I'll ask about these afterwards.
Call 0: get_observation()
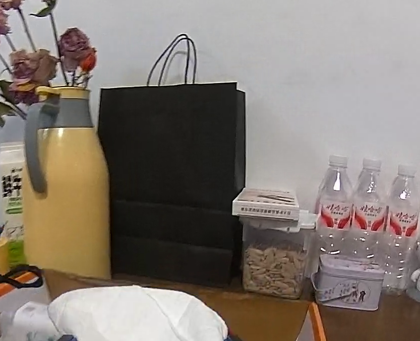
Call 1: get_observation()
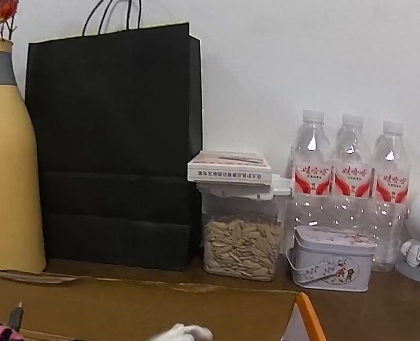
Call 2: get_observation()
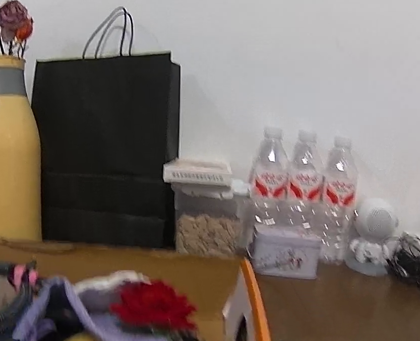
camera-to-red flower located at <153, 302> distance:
232 mm
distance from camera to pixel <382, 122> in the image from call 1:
552 mm
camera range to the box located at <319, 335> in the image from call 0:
289 mm
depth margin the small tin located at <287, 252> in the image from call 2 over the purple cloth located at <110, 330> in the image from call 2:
333 mm
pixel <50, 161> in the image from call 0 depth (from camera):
494 mm
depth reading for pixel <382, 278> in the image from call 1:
498 mm
